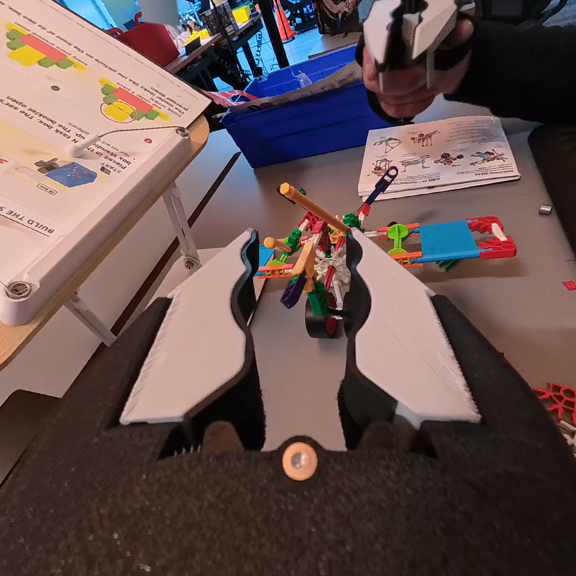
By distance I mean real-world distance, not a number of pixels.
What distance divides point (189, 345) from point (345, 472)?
47mm

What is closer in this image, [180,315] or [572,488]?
[572,488]

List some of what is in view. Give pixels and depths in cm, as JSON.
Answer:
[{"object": "stand", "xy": [103, 219], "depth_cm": 22.9}, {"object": "colourful rod-and-connector model", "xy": [321, 254], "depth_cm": 22.8}, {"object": "blue bin", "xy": [298, 124], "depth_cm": 49.1}, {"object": "blue panel", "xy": [446, 239], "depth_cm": 23.5}, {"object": "black wheel", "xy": [321, 326], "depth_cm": 27.5}, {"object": "open booklet", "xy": [437, 151], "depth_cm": 39.9}]

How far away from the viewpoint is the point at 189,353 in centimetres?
7.8

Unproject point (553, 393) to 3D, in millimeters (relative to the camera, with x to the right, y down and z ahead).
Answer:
(182, 71, 204)

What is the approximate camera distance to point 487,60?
330 mm

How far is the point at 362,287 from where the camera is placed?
0.324 feet

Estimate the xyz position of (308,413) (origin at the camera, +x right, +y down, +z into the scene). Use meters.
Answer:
(0.019, 0.104, 0.266)

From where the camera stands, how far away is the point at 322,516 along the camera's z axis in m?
0.048

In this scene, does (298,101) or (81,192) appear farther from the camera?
(298,101)

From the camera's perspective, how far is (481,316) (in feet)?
0.848

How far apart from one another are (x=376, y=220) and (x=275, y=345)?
200 mm

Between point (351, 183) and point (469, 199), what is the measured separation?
167 millimetres

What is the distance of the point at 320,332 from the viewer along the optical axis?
280 millimetres

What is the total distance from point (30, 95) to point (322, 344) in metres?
0.338

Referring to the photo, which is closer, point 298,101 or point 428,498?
point 428,498

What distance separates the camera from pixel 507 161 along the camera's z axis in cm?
34.2

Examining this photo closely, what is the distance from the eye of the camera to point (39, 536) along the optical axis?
52 millimetres
